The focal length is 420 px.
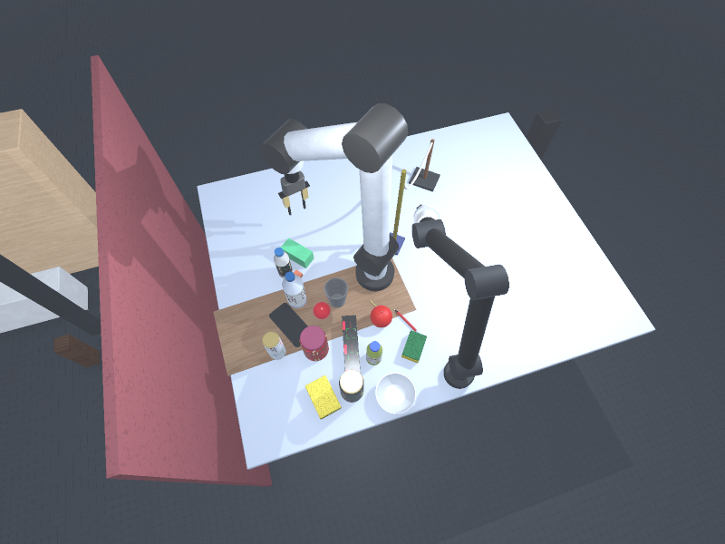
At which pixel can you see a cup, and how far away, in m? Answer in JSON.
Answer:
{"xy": [336, 291], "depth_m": 1.457}

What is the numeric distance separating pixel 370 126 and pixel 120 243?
2.038ft

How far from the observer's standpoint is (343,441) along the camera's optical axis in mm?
1983

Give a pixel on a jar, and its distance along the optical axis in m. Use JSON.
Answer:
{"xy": [314, 343], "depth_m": 1.264}

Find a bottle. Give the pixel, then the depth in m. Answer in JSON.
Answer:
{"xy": [294, 290], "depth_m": 1.332}

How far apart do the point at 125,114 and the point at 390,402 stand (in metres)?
1.188

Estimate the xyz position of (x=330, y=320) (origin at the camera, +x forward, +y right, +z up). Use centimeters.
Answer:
(142.7, -10.9, -16.5)

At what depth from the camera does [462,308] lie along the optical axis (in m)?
1.452

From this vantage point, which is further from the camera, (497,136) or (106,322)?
(497,136)

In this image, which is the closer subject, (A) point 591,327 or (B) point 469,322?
(B) point 469,322

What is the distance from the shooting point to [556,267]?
1.529 meters

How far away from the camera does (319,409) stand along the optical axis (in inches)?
49.87

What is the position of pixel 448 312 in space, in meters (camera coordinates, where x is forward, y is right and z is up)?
(1.445, 0.295, -0.139)

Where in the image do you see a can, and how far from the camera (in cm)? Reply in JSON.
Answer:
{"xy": [274, 345], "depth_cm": 124.8}

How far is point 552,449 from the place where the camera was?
1.974 m

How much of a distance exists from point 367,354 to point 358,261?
300 mm

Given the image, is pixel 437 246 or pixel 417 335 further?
pixel 417 335

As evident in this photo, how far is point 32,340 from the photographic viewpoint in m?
2.199

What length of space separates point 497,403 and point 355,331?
1080mm

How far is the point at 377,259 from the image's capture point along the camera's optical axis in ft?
4.304

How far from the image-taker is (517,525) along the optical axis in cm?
183.0
